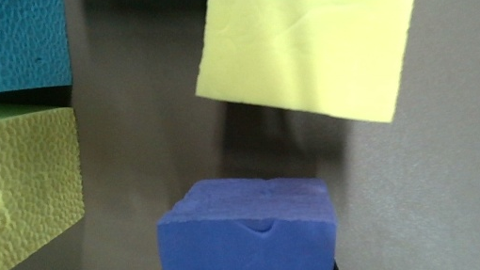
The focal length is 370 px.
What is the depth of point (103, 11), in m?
0.170
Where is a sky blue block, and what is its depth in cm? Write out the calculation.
Location: (248, 245)
Endpoints: (163, 269), (331, 269)
Apparent span = 331 - 163 = 168 px
True span: about 5.4 cm
Depth = focal length * true span / apparent span = 370 * 5.4 / 168 = 11.9 cm
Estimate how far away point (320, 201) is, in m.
0.137
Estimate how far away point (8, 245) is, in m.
0.139
